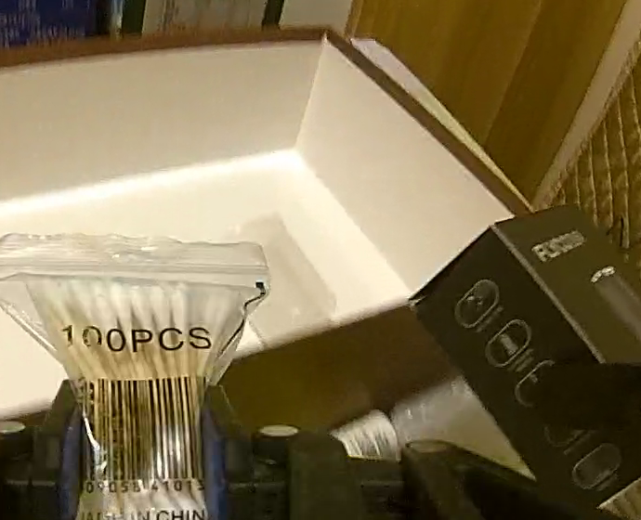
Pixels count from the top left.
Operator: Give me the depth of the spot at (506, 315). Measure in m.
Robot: The spot at (506, 315) sits about 0.20 m away.
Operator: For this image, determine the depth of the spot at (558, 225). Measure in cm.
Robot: Close to 21 cm.
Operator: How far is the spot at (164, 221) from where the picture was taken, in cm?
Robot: Its depth is about 45 cm.
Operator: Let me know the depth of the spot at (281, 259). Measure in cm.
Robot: Estimated at 46 cm.
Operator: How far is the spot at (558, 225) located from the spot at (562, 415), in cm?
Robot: 6 cm or so.
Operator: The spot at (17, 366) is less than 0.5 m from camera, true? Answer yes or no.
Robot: Yes.
